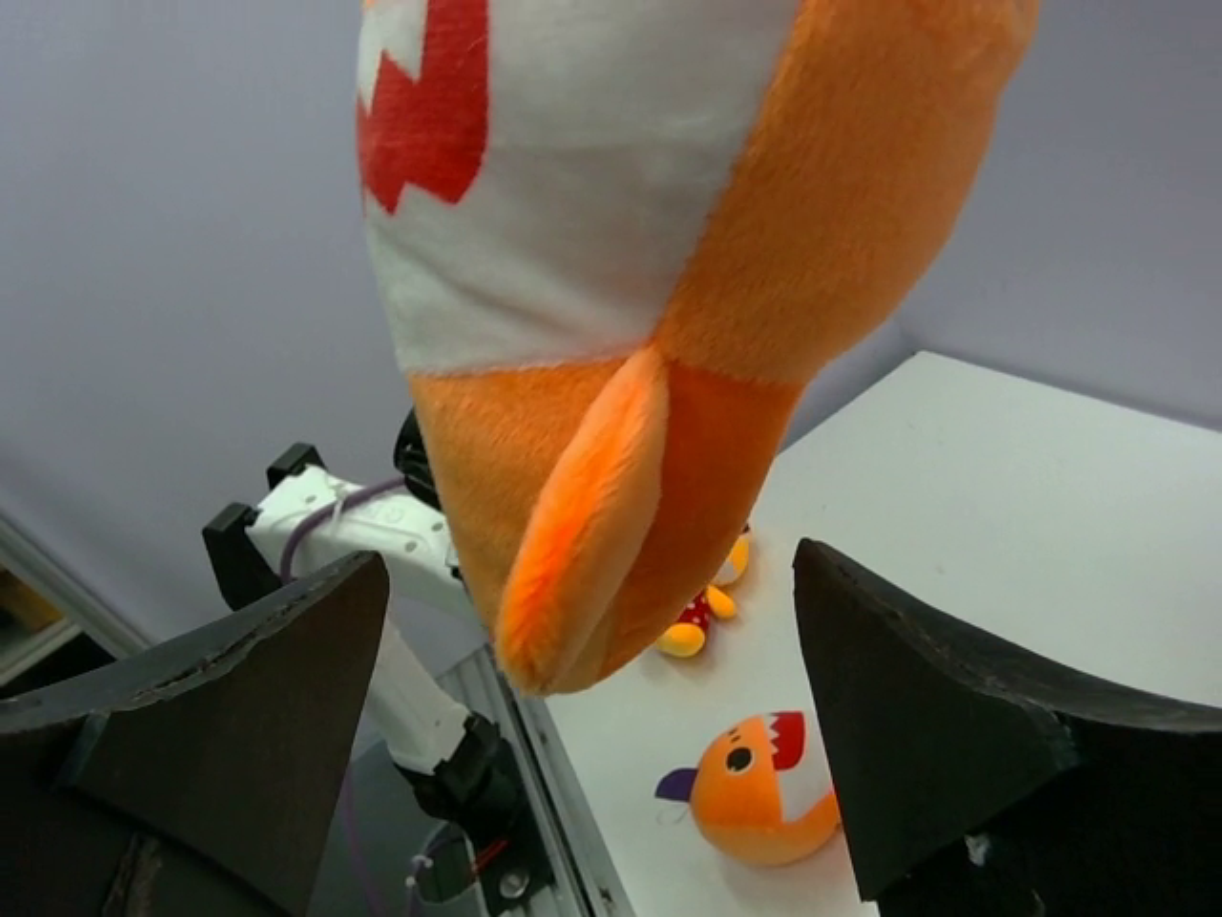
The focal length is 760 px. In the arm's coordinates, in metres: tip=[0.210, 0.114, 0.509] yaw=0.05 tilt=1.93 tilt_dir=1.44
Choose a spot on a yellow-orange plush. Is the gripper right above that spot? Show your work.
Yellow-orange plush: at (642, 211)
Spot straight below the gripper: below the picture
Error right in the picture ≈ 0.039 m
Error up in the picture ≈ -0.024 m (as if seen from straight overhead; perspective puts the point's pixel above the landing spot)
Picture right, in the arm's axes = (cos(yaw), sin(yaw)) = (cos(0.05), sin(0.05)) = (0.999, 0.050)
Picture up, in the arm's axes = (-sin(yaw), cos(yaw)) = (-0.050, 0.999)
Move = error right * picture right + error up * picture up = 0.039 * (0.999, 0.050) + (-0.024) * (-0.050, 0.999) = (0.040, -0.022) m
Goal = tip + move = (0.210, 0.114) + (0.040, -0.022) = (0.250, 0.092) m
Length of the move = sqrt(0.040^2 + (-0.022)^2) = 0.046 m
Lined up (within 0.02 m)? 0.046 >= 0.02, so no
